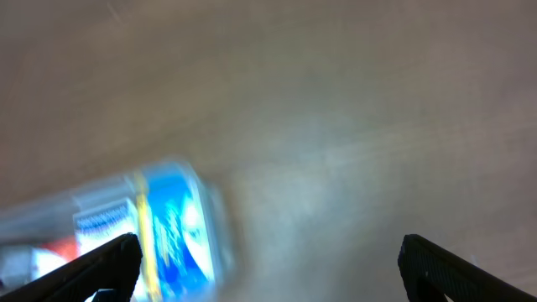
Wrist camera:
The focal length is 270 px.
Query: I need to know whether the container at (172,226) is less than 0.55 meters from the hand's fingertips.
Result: Yes.
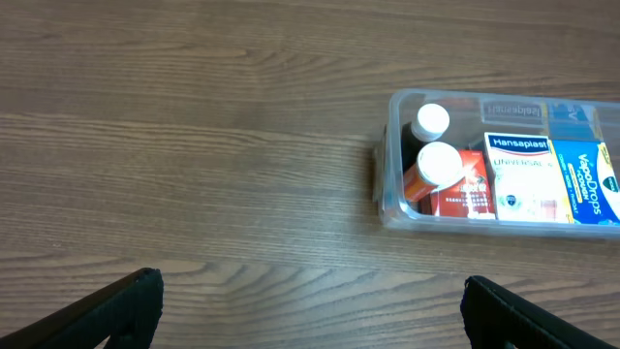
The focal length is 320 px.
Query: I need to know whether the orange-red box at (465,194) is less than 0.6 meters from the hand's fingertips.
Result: Yes.
